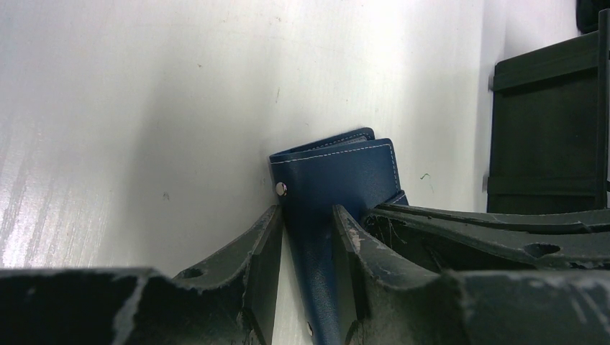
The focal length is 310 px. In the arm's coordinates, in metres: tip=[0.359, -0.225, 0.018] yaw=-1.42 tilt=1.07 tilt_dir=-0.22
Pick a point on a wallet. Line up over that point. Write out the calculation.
Wallet: pixel (337, 170)
Spot straight below the gripper: (305, 212)
Offset right in the image ≈ 0.016 m
Offset up in the image ≈ 0.020 m
Image right, in the arm's axes = (cos(yaw), sin(yaw)) = (cos(-1.42), sin(-1.42)) = (0.150, -0.989)
Image up, in the arm's axes = (-sin(yaw), cos(yaw)) = (0.989, 0.150)
Move = offset right * image right + offset up * image up = 0.016 * (0.150, -0.989) + 0.020 * (0.989, 0.150) = (0.022, -0.013) m
Goal = tip + move = (0.359, -0.225) + (0.022, -0.013) = (0.381, -0.238) m
Length of the move = sqrt(0.022^2 + (-0.013)^2) = 0.026 m
Lined up before the move (within 0.02 m)? 0.026 >= 0.02, so no
